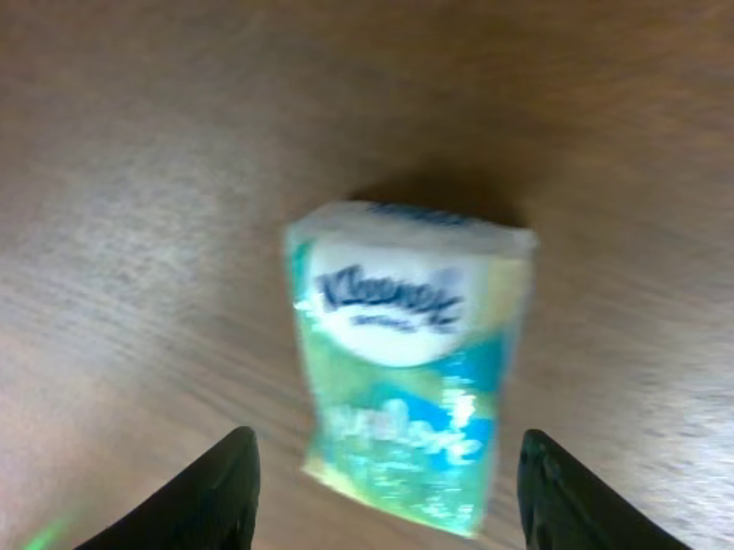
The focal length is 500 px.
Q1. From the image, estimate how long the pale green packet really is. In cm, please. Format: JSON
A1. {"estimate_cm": 7.4}

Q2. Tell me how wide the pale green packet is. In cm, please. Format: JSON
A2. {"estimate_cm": 4.6}

